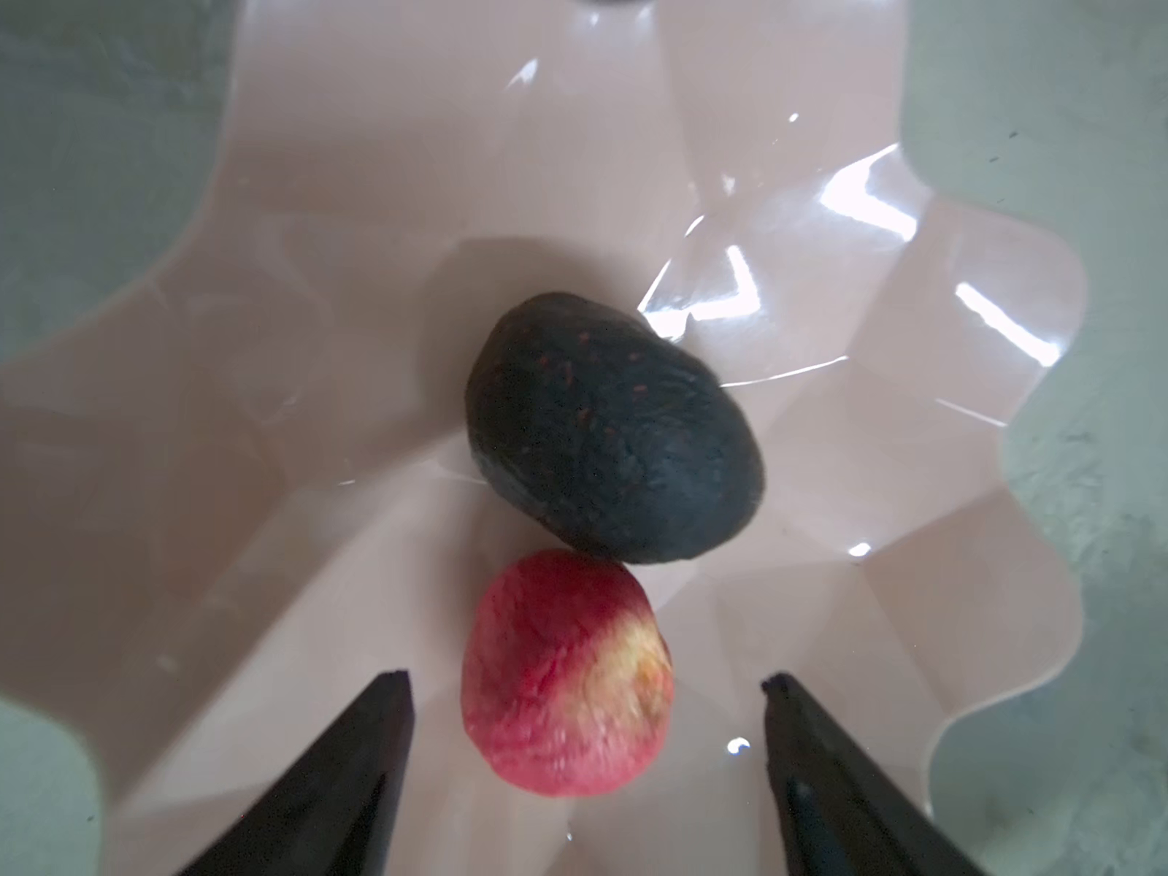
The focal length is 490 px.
The longest side of the avocado is approximately 7.8 centimeters.
Between the fruit bowl and the avocado, the one more in the foreground is the avocado.
To grasp the avocado, the gripper must open about 4.8 centimeters.
